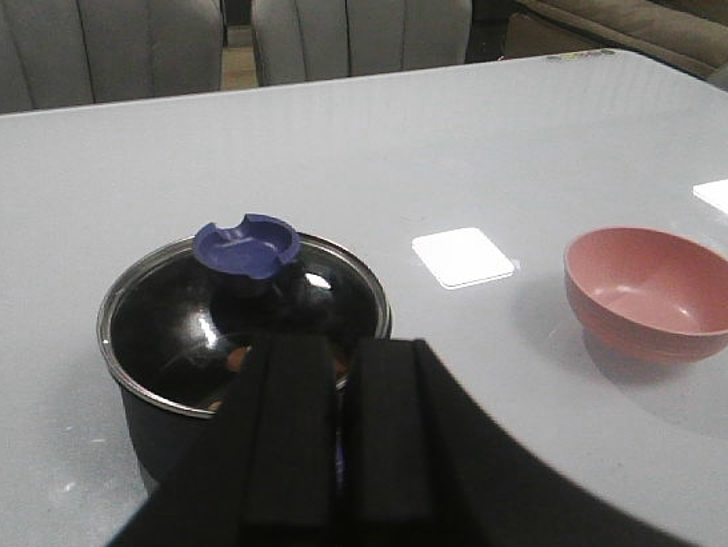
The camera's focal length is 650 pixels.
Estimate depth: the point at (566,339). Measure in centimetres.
51.6 cm
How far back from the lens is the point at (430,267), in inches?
23.0 in
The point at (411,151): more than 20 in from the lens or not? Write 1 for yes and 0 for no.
1
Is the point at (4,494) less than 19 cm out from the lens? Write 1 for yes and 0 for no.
0
